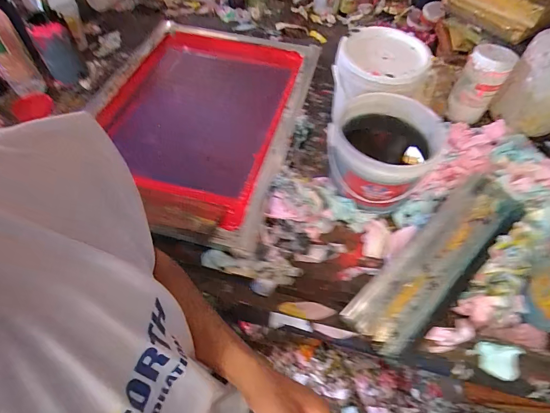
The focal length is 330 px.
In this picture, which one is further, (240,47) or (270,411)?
(240,47)

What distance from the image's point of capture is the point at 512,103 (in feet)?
2.69

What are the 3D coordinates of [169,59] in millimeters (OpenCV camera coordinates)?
(-325, -455, 1027)

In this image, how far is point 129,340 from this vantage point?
0.26m

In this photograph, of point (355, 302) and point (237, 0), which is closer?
point (355, 302)

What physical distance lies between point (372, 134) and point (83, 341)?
0.65 metres

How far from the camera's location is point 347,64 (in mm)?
730

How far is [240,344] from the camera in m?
0.42

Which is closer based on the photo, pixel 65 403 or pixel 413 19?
pixel 65 403

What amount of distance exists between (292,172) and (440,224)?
12.47 inches

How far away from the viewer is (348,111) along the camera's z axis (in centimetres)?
71.7

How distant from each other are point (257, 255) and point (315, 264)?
11.7 cm

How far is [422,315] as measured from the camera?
0.55 metres

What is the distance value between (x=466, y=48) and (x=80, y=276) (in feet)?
3.48

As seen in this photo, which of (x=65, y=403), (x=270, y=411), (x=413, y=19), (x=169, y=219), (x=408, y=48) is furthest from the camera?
(x=413, y=19)

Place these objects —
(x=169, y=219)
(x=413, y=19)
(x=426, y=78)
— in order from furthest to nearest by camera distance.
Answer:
(x=413, y=19) > (x=426, y=78) > (x=169, y=219)

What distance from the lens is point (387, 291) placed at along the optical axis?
55.9 centimetres

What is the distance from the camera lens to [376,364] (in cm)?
135.0

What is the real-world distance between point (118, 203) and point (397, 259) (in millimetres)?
474

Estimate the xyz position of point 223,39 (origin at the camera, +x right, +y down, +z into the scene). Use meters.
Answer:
(-0.157, -0.511, 1.021)

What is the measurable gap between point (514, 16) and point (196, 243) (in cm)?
92.7

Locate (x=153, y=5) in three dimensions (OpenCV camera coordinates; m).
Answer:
(-0.411, -0.682, 1.128)

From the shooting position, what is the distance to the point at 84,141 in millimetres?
257
